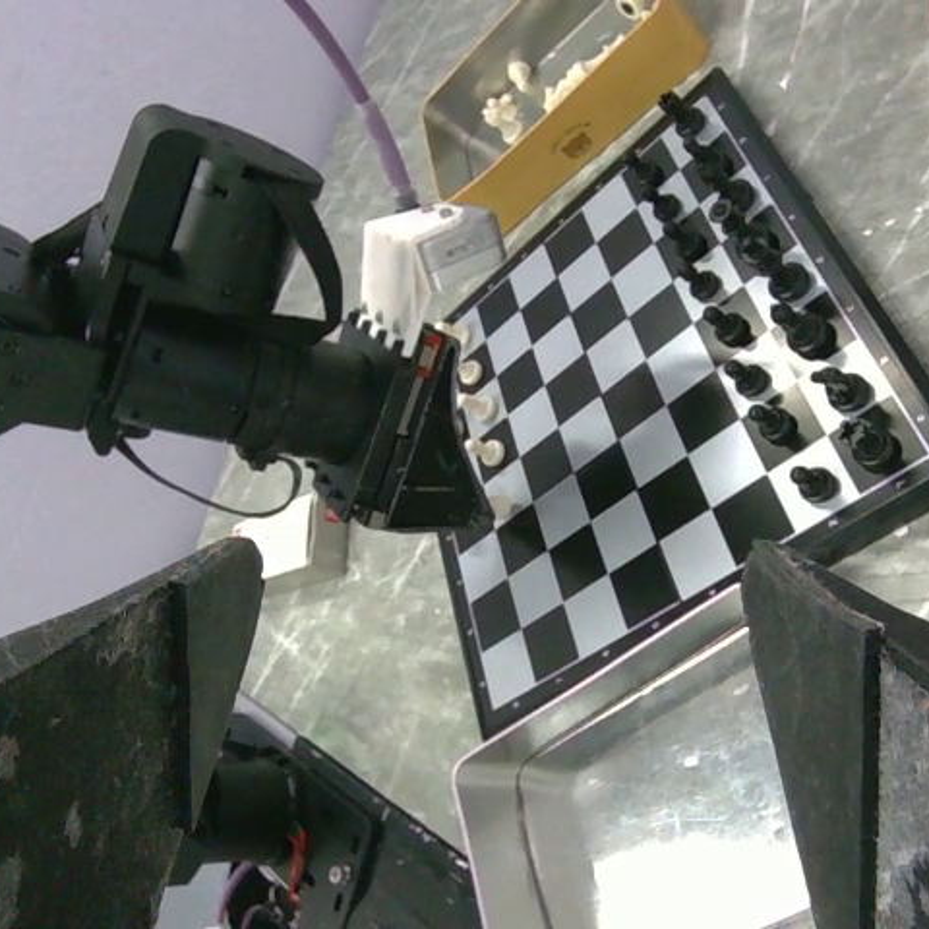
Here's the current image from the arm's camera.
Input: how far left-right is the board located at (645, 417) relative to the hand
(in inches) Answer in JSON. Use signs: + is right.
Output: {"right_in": 2.5}
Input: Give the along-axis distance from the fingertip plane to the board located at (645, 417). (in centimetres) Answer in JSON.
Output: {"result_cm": 21.7}
